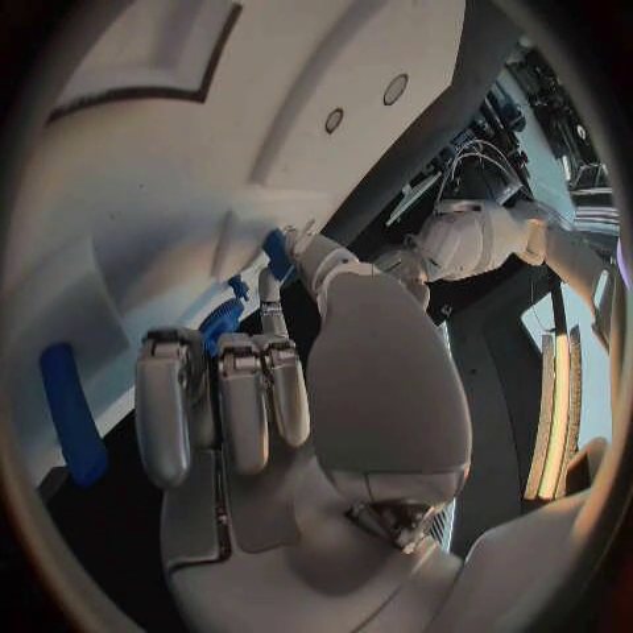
Estimate, in the real 3D scene, the distance from point column 207, row 226 to point column 226, row 157.
3 centimetres.
Quick one: depth of point column 329, row 116?
6 centimetres.
What's the z-distance of point column 449, row 313 from the camera?
221 centimetres.
distance from camera to point column 161, row 203?
5 centimetres.
Distance, point column 330, row 152 to point column 329, row 116?
3 centimetres.
Point column 226, row 157 closer than point column 207, row 226? True or false?
True.
depth from camera for point column 202, row 234
8 centimetres.
